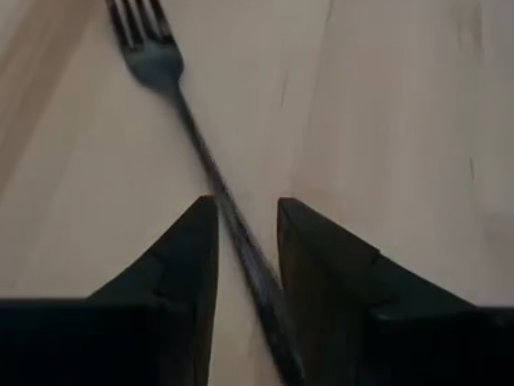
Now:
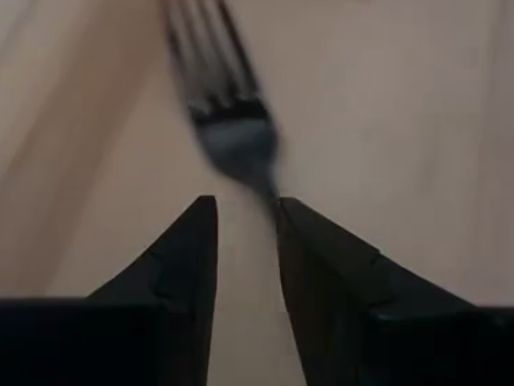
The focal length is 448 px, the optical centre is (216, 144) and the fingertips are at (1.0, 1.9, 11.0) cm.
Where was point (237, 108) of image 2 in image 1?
[155, 41]
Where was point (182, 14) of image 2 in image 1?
out of view
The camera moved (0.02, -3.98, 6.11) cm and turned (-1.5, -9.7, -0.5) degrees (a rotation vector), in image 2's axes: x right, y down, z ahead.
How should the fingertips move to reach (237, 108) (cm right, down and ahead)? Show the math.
Same point in image 1: (155, 41)
Lens distortion: small
Corrected for the turn = (155, 41) rotated by (1.5, 9.7, 0.5) degrees = (232, 29)
Parallax in y = 29 - 108 = -79 px
Pixels from centre = 29 - 144 = -115 px
Depth = (focal length * move down - pixels from centre * move ahead) / parallax = (448 * (-3.98) - (-115) * 6.11) / (-79) = (-1783.04 - (-702.65)) / (-79) = -1080.39 / (-79) = 13.7 cm
Right of the camera = (x - centre x) * depth / focal length = (237 - 216) * 13.7 / 448 = 0.6 cm
Down from the camera = (y - centre y) * depth / focal length = (108 - 144) * 13.7 / 448 = -1.1 cm
From the fingertips = (right, down, depth) - fingertips = (0.6, -1.1, 13.7) - (1.0, 1.9, 11.0) = (-0.4, -3.0, 2.7) cm
Between the fingers? no
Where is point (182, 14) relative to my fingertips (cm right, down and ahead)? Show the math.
Same point in image 1: out of view, so can't triangulate
Estimated depth ~ 15.8 cm
Right of the camera = (x - centre x) * depth / focal length = (182 - 216) * 15.8 / 448 = -1.2 cm
Down from the camera = (y - centre y) * depth / focal length = (14 - 144) * 15.8 / 448 = -4.6 cm
From the fingertips = (right, down, depth) - fingertips = (-1.2, -4.6, 15.8) - (1.0, 1.9, 11.0) = (-2.2, -6.5, 4.8) cm
Between the fingers? no
